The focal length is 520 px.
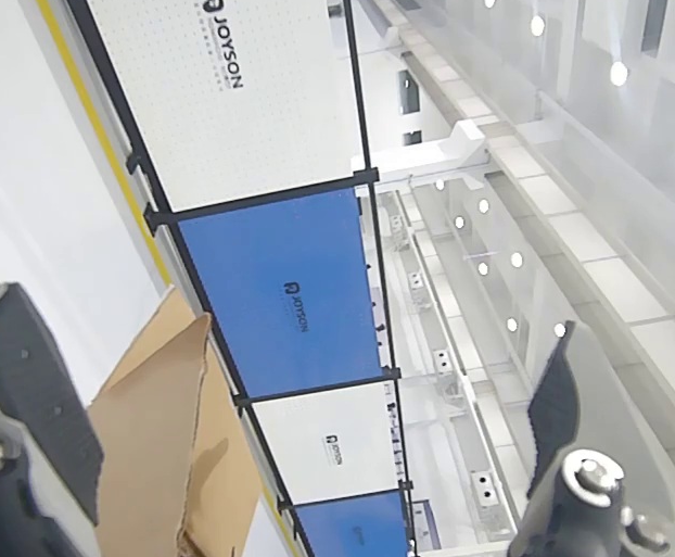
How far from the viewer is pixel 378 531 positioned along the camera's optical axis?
14.351 feet

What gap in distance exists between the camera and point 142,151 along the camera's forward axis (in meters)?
2.363

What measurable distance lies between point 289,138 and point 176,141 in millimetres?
521

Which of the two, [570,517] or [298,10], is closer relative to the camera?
[570,517]

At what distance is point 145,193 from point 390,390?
6.473ft

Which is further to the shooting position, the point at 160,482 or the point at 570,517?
the point at 160,482

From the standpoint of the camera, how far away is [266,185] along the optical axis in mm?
2521

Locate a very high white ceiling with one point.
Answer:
(674,51)

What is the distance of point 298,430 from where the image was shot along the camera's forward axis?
11.883ft

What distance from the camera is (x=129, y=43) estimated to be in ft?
6.892

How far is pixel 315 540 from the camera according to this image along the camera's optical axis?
4.388 m

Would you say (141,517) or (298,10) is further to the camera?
(298,10)

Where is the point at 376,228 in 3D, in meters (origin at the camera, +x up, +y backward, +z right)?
(0.261, -2.780, 0.203)

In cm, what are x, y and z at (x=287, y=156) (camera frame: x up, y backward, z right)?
(57.0, -244.7, -23.5)

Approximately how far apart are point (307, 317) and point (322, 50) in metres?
1.450

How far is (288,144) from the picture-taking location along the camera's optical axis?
241.7 centimetres

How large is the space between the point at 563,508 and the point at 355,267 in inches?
109.03

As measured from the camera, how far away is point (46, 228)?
1.670m
